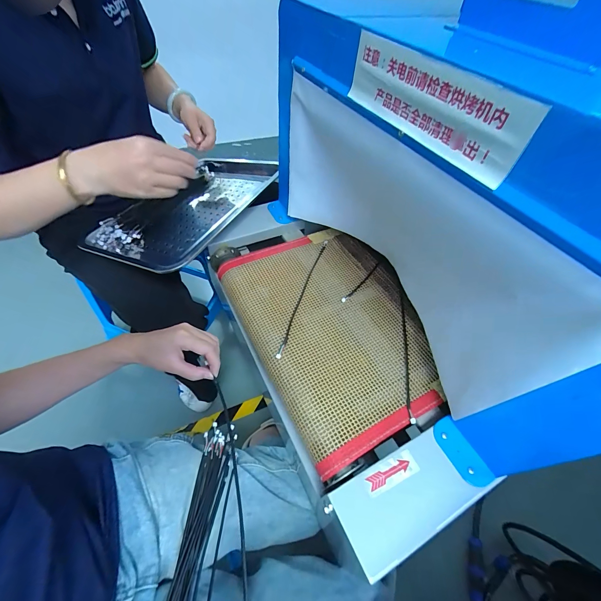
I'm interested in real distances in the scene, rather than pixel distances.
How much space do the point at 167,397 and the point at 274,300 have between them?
697 mm

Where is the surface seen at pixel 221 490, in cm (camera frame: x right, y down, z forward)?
(-11.3, 27.3, 42.1)

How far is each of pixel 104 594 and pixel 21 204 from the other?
479 millimetres

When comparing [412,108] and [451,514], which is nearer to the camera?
[412,108]

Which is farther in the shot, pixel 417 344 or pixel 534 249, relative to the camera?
pixel 417 344

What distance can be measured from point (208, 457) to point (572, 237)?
0.488 meters

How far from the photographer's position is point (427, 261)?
42.0 cm

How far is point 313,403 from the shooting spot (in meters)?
0.404

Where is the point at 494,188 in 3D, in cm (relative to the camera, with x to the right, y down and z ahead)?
(15.6, -9.0, 23.6)

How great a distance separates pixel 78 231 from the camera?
599 mm

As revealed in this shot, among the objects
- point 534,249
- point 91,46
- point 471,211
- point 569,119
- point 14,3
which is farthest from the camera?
point 91,46

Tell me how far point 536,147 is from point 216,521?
0.537 meters

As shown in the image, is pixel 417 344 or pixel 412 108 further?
pixel 417 344

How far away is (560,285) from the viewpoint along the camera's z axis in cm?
22.4

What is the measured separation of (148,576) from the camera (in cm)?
34.1

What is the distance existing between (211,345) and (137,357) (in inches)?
3.75

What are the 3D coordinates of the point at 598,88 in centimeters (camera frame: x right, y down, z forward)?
(25.9, -18.4, 25.5)

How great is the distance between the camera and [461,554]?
74.8 cm

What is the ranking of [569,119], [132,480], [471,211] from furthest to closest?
[132,480] → [471,211] → [569,119]

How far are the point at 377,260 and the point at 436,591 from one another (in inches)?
32.73

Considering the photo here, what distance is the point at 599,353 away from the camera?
213mm

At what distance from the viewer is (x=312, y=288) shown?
530 mm

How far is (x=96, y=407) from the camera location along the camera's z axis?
0.920 meters
